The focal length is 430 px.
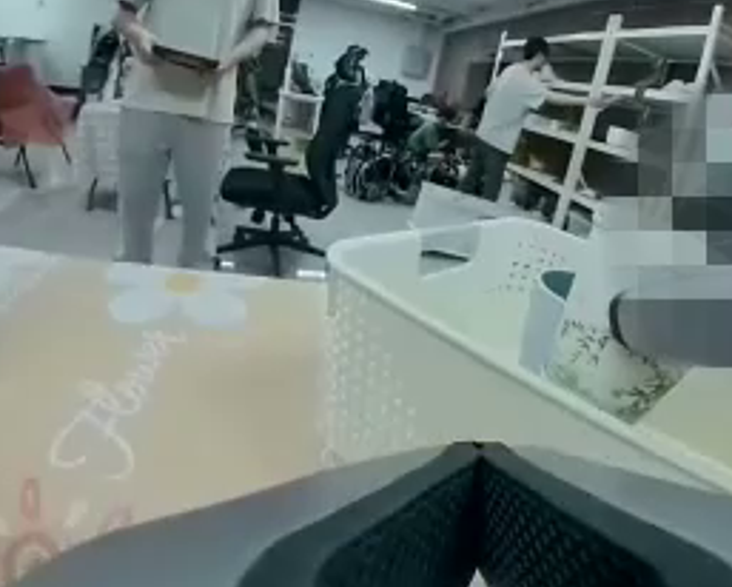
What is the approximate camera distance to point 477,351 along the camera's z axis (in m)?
0.17

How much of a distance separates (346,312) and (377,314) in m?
0.03

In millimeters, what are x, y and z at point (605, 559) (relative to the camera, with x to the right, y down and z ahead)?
(38, 48, 62)

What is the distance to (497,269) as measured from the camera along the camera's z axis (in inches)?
14.83

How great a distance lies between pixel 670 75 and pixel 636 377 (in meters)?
3.63

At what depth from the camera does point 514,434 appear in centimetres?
17.0

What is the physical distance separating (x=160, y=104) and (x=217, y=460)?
1431mm

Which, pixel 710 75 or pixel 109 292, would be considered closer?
pixel 109 292

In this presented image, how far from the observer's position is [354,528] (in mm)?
73

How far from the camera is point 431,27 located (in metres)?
4.85

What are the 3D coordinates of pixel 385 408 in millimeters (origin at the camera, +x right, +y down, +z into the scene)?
(10, 62, 234)

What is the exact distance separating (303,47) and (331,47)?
0.38 m

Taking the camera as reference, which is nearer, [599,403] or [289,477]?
[599,403]

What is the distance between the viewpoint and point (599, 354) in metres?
0.16

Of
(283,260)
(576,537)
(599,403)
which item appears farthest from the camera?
(283,260)

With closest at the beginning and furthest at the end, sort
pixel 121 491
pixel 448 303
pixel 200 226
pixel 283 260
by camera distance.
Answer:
pixel 121 491
pixel 448 303
pixel 200 226
pixel 283 260

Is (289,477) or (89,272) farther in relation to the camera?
(89,272)

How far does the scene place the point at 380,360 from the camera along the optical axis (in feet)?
0.74

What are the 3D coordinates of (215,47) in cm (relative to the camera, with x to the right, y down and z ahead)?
(-54.2, -80.5, 132.4)

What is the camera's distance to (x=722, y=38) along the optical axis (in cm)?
162.7

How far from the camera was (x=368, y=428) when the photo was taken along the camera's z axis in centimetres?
25.2

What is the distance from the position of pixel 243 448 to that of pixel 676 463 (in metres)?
0.26

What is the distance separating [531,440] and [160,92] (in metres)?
1.58
